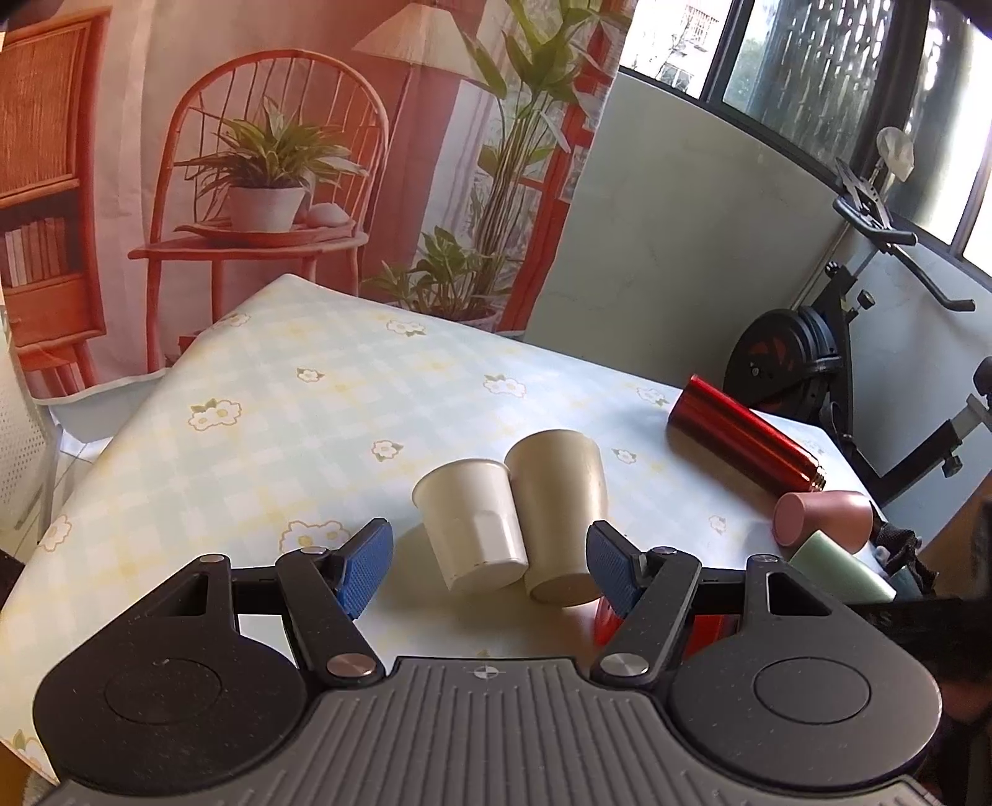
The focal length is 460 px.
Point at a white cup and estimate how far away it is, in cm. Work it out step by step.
Pixel: (466, 508)
Edge pixels: (454, 462), (483, 590)
Span in the image = sqrt((483 - 454)^2 + (590 - 462)^2) = 131 px
True span: about 7.4 cm
Distance = focal length * true span / span in the image = 460 * 7.4 / 131 = 26.0 cm
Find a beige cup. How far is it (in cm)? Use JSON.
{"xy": [556, 469], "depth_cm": 28.0}
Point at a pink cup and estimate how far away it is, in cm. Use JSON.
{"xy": [838, 513], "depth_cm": 33.1}
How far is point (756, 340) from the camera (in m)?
1.249
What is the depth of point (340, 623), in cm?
7.2
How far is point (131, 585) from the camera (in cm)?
19.0
